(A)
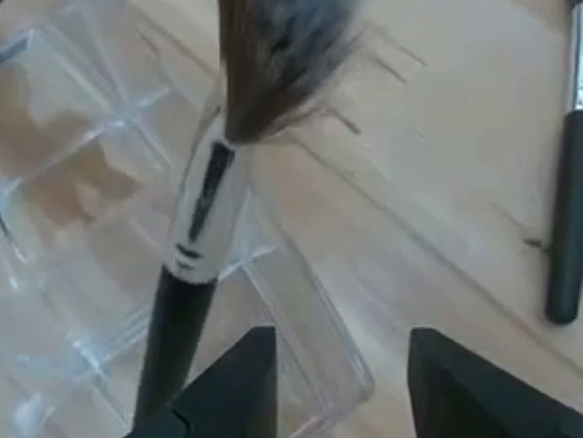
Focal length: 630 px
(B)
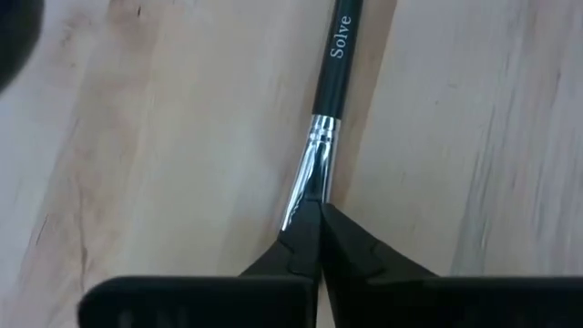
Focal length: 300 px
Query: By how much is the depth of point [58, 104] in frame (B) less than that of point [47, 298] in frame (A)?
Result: 58 mm
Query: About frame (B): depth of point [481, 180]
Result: ~110 mm
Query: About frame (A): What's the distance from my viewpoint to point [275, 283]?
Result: ~196 mm
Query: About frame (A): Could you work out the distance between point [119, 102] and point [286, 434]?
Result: ~124 mm
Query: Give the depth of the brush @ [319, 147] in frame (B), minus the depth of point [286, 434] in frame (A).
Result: -68 mm
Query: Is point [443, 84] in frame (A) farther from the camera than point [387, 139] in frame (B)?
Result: Yes
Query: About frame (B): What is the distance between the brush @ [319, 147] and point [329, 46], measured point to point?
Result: ~41 mm
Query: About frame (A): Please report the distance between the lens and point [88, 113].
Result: ~218 mm
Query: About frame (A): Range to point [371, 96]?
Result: ~219 mm
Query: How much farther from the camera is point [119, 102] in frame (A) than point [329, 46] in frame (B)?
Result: 102 mm
